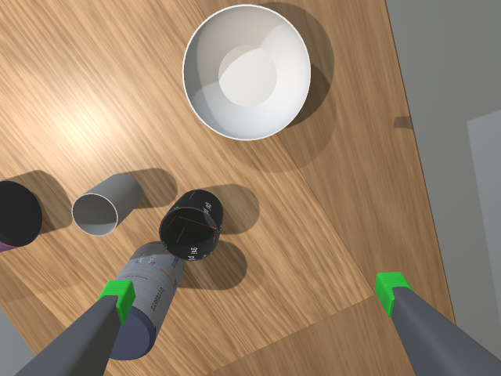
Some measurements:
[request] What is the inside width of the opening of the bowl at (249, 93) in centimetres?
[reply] 11.7cm
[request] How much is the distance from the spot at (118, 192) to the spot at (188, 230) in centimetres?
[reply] 9.6cm
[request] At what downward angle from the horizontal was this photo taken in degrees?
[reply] 71 degrees
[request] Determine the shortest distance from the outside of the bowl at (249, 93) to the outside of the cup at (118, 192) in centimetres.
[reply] 11.3cm
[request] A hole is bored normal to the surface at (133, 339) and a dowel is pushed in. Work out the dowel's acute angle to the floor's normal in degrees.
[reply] 0 degrees
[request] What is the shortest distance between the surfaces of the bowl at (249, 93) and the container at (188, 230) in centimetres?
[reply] 7.3cm
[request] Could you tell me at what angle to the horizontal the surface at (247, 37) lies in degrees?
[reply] 36 degrees
